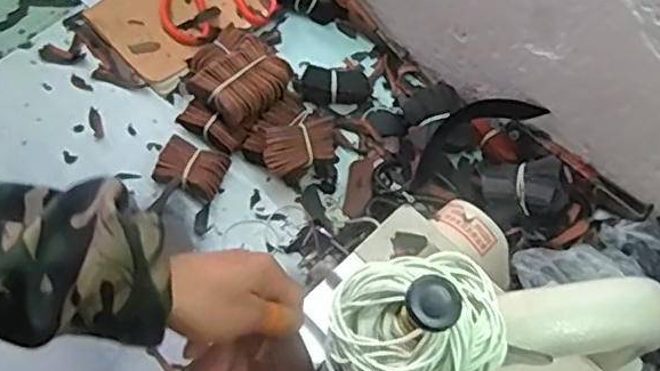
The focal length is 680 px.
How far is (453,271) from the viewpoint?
333mm

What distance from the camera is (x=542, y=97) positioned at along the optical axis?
2.075 ft

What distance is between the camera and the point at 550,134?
66.6 centimetres

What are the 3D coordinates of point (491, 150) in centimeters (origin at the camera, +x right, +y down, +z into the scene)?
(16.7, -3.8, 71.3)

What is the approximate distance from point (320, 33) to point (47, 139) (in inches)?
12.33

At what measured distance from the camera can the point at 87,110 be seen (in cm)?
69.9

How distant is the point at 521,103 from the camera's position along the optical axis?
0.654 metres

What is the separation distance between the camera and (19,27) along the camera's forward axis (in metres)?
0.729

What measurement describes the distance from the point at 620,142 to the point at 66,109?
53.8cm

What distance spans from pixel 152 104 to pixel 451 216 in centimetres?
34.5

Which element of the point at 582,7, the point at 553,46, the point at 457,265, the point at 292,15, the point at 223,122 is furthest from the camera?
the point at 292,15

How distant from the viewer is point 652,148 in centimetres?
57.0

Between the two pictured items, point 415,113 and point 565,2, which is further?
point 415,113

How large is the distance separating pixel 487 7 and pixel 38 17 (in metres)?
0.485

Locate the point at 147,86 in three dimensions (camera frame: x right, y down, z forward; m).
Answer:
(-0.194, -0.106, 0.709)

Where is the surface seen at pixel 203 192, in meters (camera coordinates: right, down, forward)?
(-0.123, 0.006, 0.658)

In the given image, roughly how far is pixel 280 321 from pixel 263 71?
0.984ft

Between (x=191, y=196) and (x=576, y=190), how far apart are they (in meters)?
0.366

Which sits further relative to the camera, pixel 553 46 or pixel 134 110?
pixel 134 110

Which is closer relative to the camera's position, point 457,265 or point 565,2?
point 457,265

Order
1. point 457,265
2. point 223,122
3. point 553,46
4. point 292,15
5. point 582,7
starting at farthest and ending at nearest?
point 292,15
point 223,122
point 553,46
point 582,7
point 457,265

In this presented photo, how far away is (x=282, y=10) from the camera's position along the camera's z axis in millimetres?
753

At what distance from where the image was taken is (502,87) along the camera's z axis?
2.210 ft
